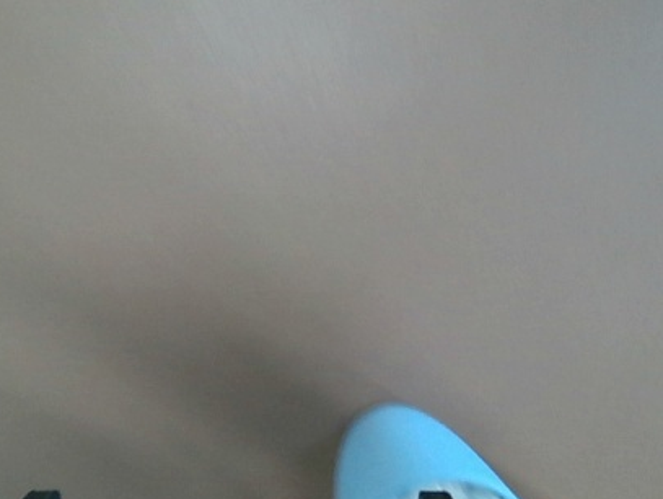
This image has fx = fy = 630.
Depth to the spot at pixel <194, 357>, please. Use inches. 12.7 in
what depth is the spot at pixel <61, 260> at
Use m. 0.310 m
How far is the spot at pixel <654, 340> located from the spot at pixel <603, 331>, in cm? 2.8 cm
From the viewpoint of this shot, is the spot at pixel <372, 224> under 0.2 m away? no
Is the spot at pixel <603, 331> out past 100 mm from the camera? yes
